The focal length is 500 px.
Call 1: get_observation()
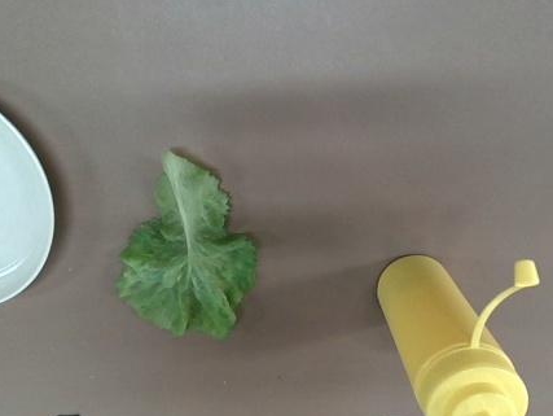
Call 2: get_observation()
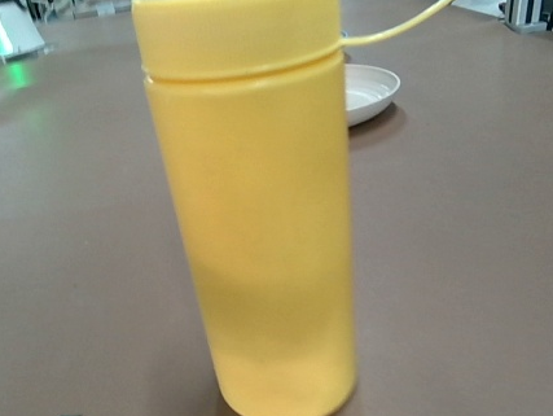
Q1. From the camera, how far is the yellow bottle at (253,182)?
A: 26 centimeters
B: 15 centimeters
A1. B

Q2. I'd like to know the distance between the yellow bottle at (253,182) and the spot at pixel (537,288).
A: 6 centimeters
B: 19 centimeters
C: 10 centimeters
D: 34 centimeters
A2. B

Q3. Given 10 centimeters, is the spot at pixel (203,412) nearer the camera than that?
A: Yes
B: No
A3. B

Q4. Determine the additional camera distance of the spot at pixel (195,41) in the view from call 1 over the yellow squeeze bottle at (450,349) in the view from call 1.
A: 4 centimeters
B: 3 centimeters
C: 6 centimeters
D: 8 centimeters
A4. D

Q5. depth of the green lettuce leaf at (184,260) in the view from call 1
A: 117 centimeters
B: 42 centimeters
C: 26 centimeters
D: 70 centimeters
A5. B

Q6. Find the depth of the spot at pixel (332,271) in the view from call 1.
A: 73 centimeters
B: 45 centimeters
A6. B

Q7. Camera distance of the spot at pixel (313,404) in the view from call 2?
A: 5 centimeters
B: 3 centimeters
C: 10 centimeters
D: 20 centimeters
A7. D

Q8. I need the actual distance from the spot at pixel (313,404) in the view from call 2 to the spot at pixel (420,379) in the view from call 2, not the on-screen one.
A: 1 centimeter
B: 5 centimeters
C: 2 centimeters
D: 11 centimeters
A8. B

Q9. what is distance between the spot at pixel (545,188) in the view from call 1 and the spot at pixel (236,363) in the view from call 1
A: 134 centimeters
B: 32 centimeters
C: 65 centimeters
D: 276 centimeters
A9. B

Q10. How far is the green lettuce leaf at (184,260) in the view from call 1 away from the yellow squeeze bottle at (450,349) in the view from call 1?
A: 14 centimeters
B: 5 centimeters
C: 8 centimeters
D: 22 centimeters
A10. D

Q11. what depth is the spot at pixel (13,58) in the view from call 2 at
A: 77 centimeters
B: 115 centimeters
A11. B

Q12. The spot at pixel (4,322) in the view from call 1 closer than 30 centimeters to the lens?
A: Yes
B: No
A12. B

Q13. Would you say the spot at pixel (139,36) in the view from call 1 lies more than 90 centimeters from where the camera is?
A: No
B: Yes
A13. A

